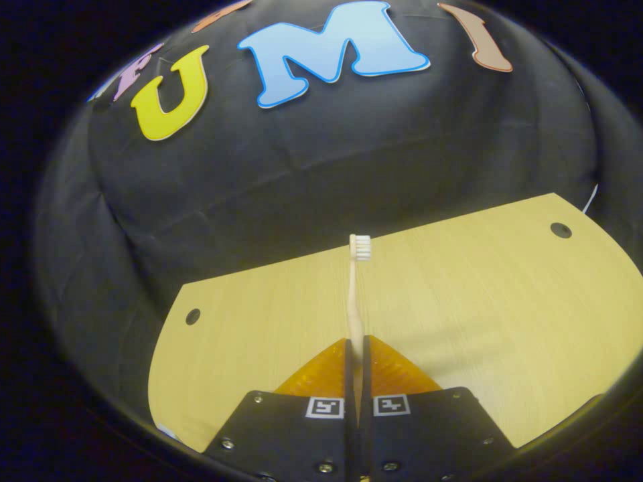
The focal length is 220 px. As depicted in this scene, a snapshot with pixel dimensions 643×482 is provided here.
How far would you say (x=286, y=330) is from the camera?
32.4cm

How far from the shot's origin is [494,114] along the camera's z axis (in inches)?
11.42

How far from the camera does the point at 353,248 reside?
0.17m

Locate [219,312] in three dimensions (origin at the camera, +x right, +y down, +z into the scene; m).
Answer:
(-0.231, 0.174, 0.413)

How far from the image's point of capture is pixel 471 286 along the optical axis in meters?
0.26

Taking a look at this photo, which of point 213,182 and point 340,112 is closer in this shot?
point 340,112

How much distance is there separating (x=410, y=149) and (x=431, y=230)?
0.20m

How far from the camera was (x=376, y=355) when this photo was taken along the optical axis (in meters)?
0.11

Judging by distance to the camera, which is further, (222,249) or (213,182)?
(222,249)

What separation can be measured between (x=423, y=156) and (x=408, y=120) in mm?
92

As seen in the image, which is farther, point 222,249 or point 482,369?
point 222,249

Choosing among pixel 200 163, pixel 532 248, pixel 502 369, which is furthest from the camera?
pixel 200 163

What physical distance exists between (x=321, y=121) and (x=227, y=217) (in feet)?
1.10

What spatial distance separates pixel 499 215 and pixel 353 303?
1.426 feet

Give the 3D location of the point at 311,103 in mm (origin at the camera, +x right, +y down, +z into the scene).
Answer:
(-33, -298, 334)

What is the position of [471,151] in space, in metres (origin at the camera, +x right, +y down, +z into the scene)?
(0.325, -0.236, 0.358)

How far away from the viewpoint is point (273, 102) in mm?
336

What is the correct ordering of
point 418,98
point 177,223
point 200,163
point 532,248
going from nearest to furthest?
point 532,248
point 418,98
point 200,163
point 177,223

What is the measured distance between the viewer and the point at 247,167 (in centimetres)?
42.6

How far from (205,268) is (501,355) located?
2.489 ft

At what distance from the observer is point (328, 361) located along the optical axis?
112mm

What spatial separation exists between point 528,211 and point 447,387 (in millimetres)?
466

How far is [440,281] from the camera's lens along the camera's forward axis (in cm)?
29.5
